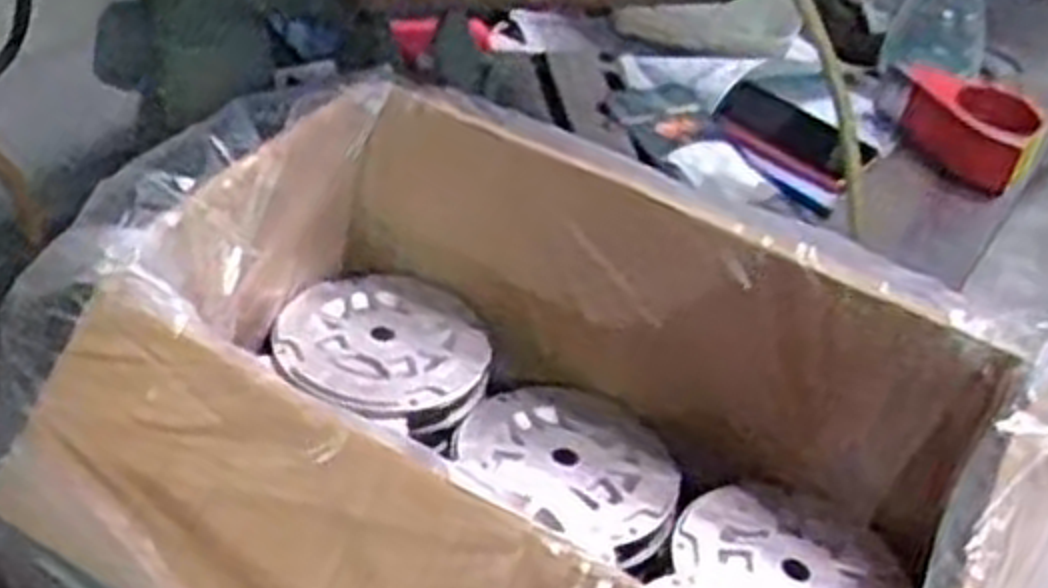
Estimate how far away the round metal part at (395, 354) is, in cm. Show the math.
Edges: (270, 354), (493, 354)
Real size ≈ 14.5 cm
Size in the image = 493 − 270 = 223 px
Focal length ≈ 1350 px
Depth = focal length × real size / size in the image = 1350 × 14.5 / 223 = 87.8 cm
